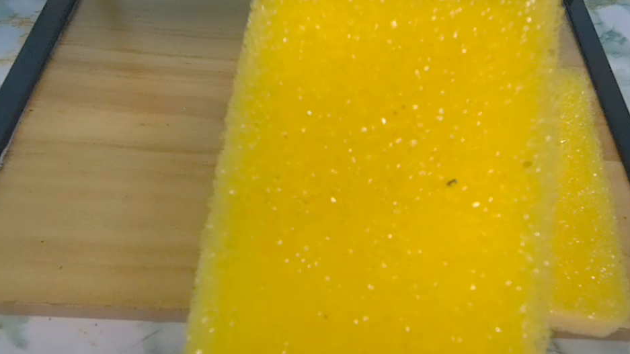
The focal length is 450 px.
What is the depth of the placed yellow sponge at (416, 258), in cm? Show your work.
Physical size ≈ 6.6 cm
Edge pixels: (204, 230), (547, 276)
Size in pixels = sqrt((547 - 204)^2 + (276 - 230)^2) = 346 px
Distance = focal length * physical size / size in pixels = 450 * 6.6 / 346 = 8.6 cm
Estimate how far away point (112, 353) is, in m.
0.16
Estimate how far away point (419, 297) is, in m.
0.08
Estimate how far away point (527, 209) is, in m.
0.09
